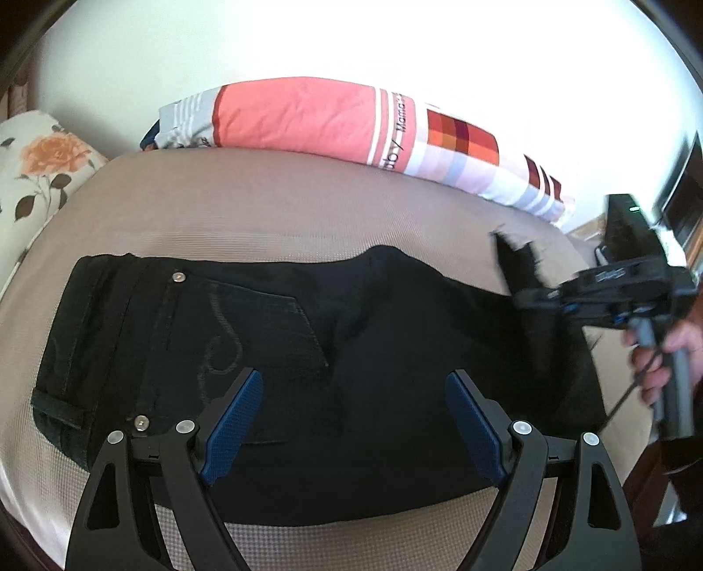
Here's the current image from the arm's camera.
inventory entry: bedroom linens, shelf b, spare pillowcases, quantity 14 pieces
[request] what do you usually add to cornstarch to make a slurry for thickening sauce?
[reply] cold water
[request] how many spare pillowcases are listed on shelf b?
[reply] the entry lists 14 pieces.
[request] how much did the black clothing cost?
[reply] i can't tell the price of it from a photo.
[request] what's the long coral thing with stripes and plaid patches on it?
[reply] a long bolster or rolled-up bedding
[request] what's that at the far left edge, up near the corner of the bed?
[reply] it looks like a pillow or cushion with a flower print.
[request] How much farther off is point x=201, y=143 than point x=457, y=324? A rough figure will do. Write numbers in words.
[reply] Thirteen centimetres.
[request] Which one is less deep in the scene, the beige mattress at pixel x=264, y=211 or point x=549, y=162?
[reply] The beige mattress at pixel x=264, y=211.
